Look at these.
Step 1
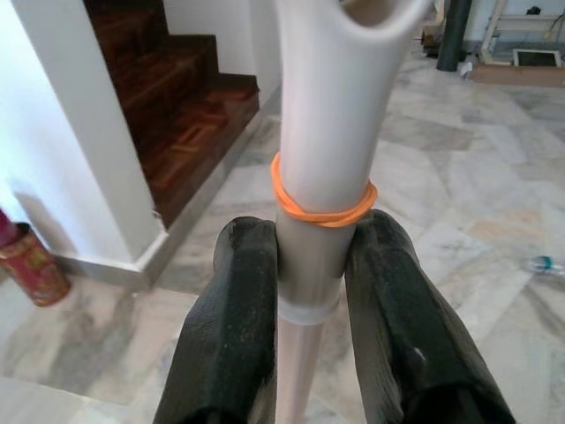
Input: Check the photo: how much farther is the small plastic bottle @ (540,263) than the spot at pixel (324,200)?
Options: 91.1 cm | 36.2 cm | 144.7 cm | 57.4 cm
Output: 91.1 cm
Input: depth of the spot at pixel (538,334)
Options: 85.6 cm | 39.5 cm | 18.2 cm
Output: 85.6 cm
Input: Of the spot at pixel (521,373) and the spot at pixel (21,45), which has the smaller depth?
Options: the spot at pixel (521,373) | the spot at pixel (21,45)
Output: the spot at pixel (21,45)
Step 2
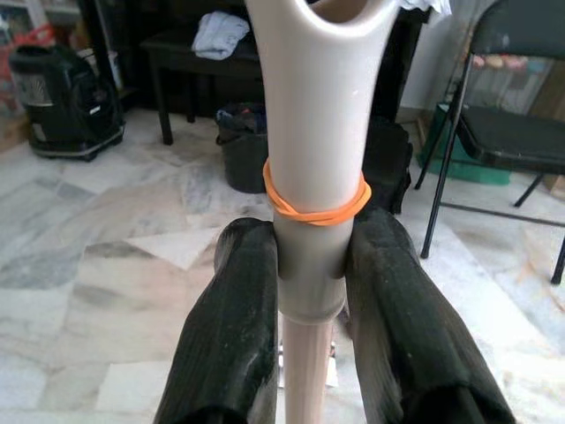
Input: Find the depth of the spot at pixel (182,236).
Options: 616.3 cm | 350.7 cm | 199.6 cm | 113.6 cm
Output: 113.6 cm
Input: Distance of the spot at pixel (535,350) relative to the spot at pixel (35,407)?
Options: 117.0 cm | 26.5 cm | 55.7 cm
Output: 117.0 cm
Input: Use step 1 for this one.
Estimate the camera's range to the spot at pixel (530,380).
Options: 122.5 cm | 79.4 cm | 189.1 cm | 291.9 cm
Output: 79.4 cm
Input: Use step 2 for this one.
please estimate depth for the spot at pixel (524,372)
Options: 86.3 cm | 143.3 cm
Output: 86.3 cm
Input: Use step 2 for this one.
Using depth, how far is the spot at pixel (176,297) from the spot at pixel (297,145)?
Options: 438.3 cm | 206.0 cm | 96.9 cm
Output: 96.9 cm
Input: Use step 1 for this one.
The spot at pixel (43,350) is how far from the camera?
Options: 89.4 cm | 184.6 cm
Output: 89.4 cm
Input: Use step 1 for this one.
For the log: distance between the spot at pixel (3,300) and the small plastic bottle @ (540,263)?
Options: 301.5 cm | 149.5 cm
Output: 149.5 cm
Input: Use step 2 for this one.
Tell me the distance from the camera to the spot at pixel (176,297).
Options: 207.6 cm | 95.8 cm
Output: 95.8 cm
